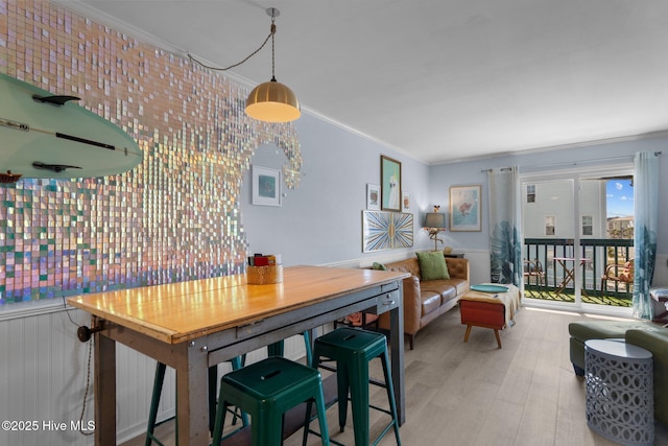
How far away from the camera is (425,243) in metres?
5.85

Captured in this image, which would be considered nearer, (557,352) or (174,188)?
(174,188)

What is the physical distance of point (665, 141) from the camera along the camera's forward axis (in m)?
4.26

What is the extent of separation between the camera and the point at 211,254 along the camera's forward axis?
2.38m

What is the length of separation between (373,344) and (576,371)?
2129 millimetres

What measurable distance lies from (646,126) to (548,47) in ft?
9.82

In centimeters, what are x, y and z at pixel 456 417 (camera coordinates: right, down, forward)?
(81, 128, 217)

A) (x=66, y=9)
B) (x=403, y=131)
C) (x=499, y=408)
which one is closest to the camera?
(x=66, y=9)

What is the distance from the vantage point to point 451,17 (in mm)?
1909

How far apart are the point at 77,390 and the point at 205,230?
1.13m

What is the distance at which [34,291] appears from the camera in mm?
1635

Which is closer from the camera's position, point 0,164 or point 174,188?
point 0,164

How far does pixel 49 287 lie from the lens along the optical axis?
66.2 inches

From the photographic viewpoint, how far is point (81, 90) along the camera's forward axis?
1.78 meters

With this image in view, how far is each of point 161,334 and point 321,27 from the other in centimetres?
189

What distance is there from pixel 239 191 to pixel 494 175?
4.39m

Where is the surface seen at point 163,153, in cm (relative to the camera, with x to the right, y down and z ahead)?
(-111, -45, 213)

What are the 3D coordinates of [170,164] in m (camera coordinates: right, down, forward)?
(-1.08, -0.39, 2.17)

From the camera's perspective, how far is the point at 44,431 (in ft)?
5.48

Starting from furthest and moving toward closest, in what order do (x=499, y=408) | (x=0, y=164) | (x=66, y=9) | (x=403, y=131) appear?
1. (x=403, y=131)
2. (x=499, y=408)
3. (x=66, y=9)
4. (x=0, y=164)

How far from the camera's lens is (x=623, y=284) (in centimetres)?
529

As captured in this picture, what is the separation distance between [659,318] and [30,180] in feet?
20.7

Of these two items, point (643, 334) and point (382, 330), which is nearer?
point (643, 334)
